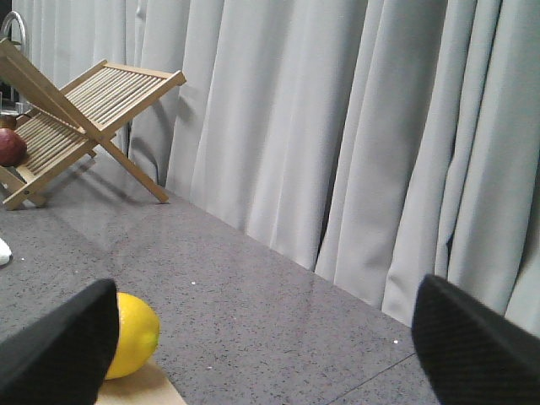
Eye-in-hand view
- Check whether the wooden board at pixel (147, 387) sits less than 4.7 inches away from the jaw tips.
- no
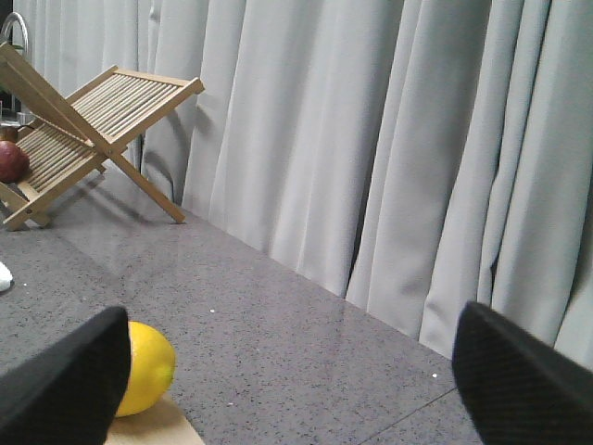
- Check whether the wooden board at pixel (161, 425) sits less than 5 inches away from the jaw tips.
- no
